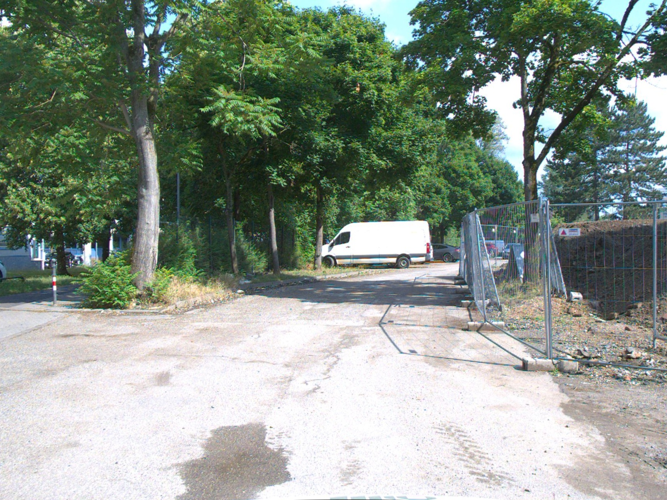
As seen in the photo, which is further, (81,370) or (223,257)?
(223,257)

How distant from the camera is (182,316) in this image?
14.0 m

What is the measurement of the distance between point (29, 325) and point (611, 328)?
10385mm

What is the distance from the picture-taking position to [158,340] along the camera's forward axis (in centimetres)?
1069

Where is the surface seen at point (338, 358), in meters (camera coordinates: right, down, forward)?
(0.06, 1.39, 9.07)

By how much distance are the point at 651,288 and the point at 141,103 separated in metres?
11.5

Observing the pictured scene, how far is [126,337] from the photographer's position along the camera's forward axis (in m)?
11.1

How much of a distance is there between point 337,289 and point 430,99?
21.0ft

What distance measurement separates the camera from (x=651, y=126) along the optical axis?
71.2 m

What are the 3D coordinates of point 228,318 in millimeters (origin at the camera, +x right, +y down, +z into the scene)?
(-2091, 1306, 13428)

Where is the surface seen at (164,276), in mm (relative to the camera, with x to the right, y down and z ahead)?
(-3841, 565, 15406)

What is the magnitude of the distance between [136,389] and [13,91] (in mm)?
11604

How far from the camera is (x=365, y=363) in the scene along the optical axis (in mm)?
8615

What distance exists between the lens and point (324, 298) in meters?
17.4

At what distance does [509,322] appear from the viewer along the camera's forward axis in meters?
12.0

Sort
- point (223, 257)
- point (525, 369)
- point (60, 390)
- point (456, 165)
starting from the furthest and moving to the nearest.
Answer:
point (456, 165) → point (223, 257) → point (525, 369) → point (60, 390)

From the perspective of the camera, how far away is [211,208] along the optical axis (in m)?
29.6

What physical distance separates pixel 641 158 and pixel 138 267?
67.1 metres

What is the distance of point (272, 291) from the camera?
19752 millimetres

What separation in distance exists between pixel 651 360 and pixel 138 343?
7.31m

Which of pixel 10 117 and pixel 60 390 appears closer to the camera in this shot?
pixel 60 390

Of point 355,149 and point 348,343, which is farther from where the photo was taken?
point 355,149

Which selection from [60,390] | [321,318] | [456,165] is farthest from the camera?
[456,165]
